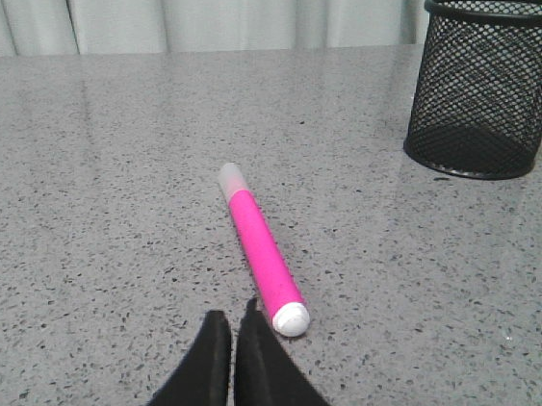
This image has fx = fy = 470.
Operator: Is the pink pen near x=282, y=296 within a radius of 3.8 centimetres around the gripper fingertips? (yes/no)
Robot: No.
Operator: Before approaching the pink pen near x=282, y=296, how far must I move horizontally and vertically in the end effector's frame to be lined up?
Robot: Right: 2.0 centimetres / down: 2.6 centimetres.
